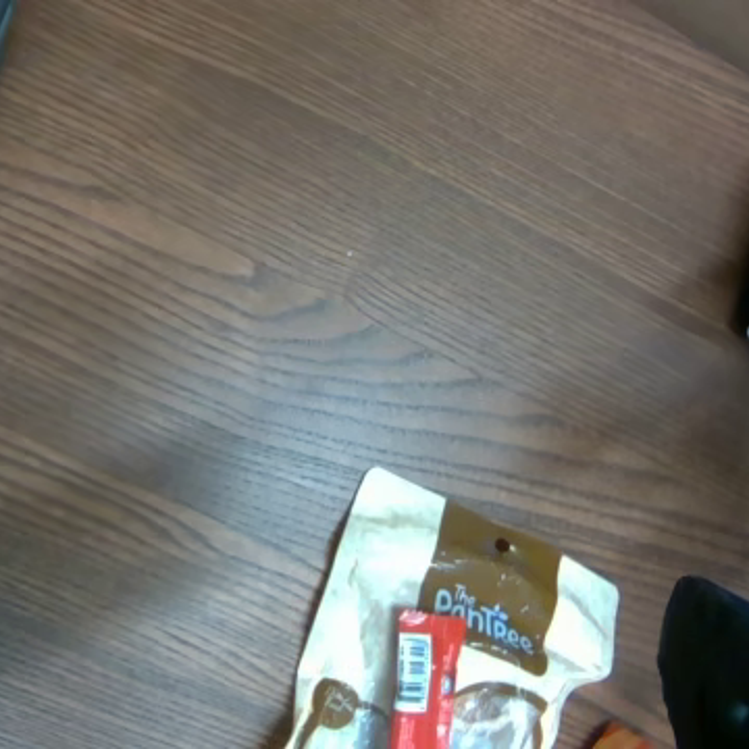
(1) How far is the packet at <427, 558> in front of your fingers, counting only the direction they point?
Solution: 18.2 cm
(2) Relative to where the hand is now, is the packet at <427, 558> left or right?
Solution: Right
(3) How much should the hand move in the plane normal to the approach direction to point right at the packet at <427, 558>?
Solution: 6.4 cm right, then 14.9 cm down
